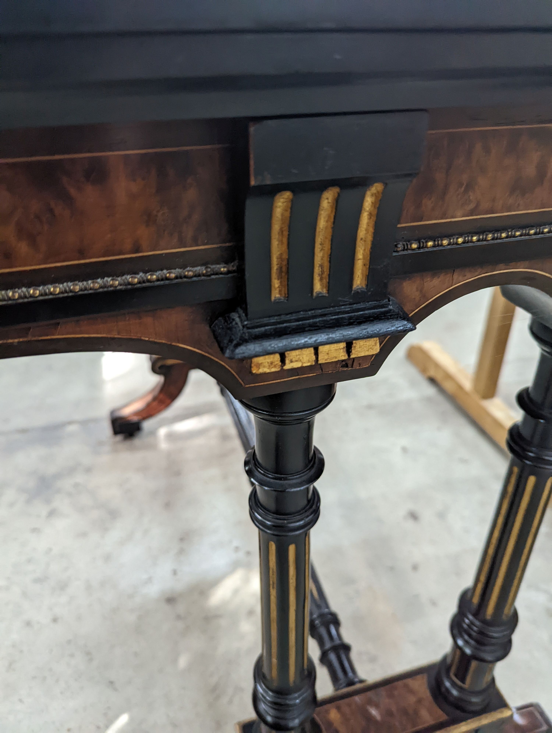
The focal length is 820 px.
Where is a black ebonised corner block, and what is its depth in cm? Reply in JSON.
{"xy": [322, 230], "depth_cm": 41.0}
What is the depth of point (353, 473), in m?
1.079
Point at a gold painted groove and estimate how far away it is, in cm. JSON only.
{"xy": [510, 546], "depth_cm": 63.6}
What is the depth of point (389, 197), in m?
0.409
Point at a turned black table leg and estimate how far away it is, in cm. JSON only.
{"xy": [317, 594], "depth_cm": 81.1}
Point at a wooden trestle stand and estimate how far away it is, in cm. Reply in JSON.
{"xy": [481, 377], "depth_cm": 114.7}
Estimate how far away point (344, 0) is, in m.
0.357
